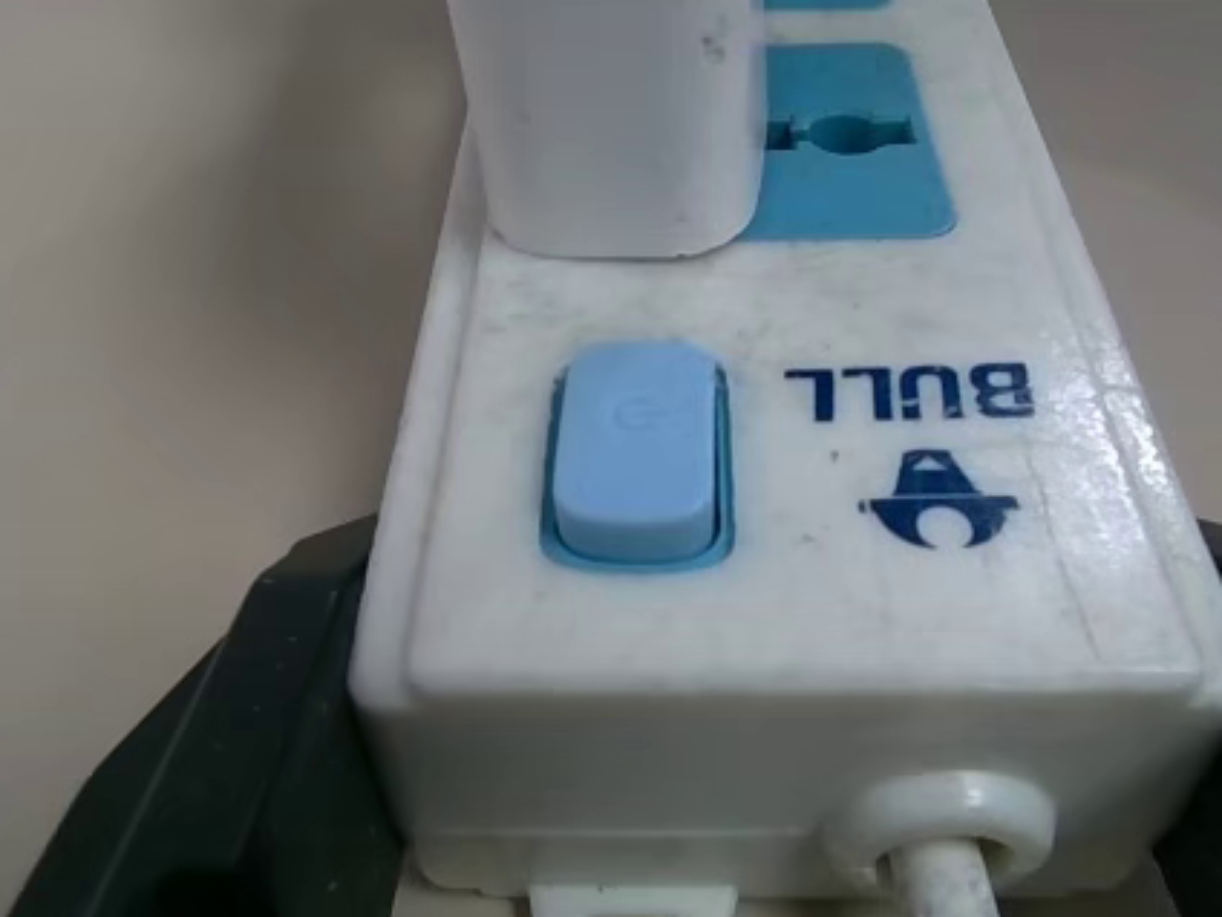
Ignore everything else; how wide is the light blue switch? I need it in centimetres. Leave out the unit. 1.1
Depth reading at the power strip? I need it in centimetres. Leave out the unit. 7.9
